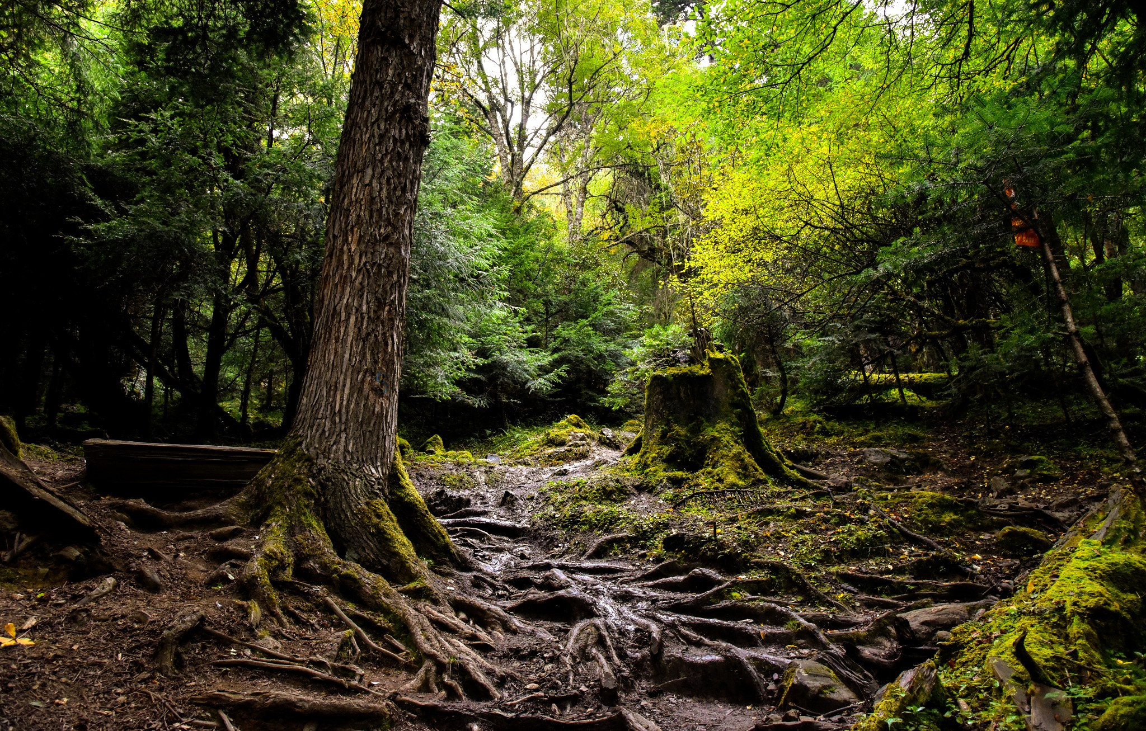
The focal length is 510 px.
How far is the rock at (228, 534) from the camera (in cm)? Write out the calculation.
Endpoints: (210, 537), (244, 528)
True size ~ 26.1 cm
Apparent size = sqrt((244 - 210)**2 + (537 - 528)**2) = 35 px
Distance from the camera = focal length * true size / apparent size = 510 * 26.1 / 35 = 380.3 cm
